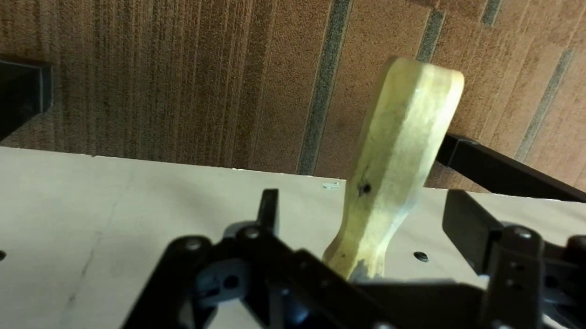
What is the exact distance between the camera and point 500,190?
1043 mm

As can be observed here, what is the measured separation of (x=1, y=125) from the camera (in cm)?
60.7

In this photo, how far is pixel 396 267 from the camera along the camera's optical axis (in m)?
0.311

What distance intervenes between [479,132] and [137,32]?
46.68 inches

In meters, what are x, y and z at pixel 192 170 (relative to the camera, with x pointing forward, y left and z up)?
(0.390, 0.115, -0.006)

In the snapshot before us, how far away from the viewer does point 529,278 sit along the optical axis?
0.087m

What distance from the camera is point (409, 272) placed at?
30.8cm

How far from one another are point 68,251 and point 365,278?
0.198 m

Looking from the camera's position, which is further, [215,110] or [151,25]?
[215,110]

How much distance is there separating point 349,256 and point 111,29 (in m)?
0.847

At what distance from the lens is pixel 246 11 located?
860 mm

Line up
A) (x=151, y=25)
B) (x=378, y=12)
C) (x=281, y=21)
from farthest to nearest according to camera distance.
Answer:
1. (x=378, y=12)
2. (x=281, y=21)
3. (x=151, y=25)

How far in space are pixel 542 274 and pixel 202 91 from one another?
90.6 cm

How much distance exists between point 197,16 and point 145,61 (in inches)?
6.63

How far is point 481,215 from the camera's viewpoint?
13.0 centimetres

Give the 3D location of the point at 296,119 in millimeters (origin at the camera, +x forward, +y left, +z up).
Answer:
(1021, -11, 135)

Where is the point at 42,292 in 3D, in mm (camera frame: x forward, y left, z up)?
(200, 146, -75)

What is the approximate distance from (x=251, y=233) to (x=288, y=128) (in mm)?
920

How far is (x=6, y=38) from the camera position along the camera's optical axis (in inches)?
29.65

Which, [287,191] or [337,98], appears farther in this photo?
[337,98]

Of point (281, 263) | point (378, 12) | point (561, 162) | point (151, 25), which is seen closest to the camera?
point (281, 263)

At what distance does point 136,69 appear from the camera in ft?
2.778

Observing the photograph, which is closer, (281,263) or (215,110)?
(281,263)
